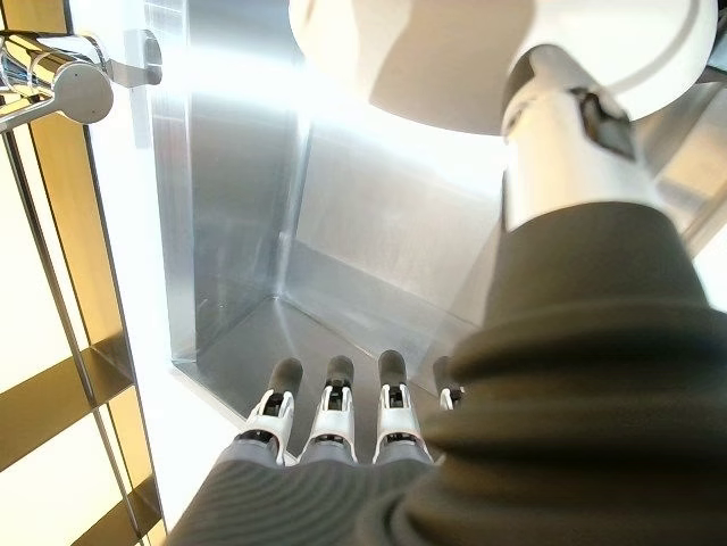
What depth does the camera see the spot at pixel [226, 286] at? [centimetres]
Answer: It's roughly 50.7cm from the lens.
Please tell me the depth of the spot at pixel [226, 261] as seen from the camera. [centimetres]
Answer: Its depth is about 47.5cm.
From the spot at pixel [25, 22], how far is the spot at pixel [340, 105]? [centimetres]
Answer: About 29.8cm apart.
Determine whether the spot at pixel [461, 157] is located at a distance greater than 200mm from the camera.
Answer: yes
